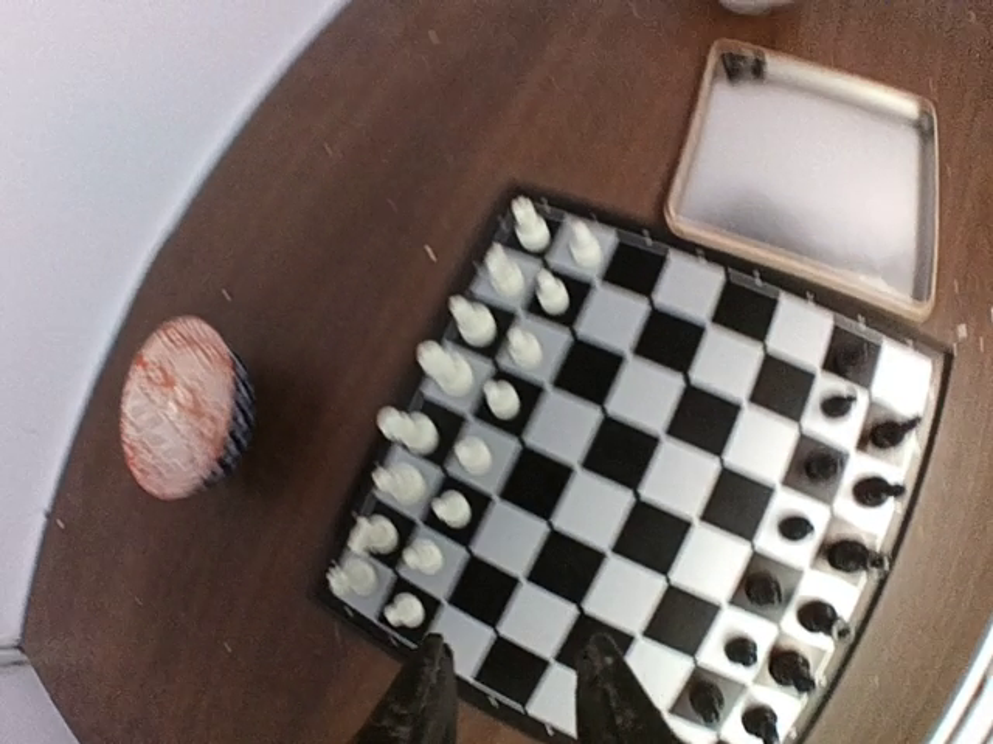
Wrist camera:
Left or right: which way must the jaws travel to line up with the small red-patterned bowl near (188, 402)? Left.
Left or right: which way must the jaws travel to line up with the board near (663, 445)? Right.
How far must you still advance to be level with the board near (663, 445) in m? 0.152 m.
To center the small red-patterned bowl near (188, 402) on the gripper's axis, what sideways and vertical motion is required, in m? Left 0.241 m, down 0.062 m.
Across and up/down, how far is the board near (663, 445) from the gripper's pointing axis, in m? Right 0.072 m, down 0.041 m.
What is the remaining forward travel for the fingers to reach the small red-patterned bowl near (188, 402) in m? 0.237 m.
